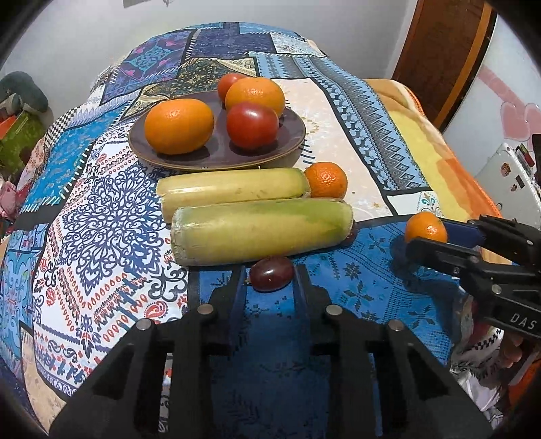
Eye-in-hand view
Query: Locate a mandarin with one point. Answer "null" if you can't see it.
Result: (326, 180)
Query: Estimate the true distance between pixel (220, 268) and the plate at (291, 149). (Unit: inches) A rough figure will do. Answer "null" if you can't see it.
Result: roughly 5 in
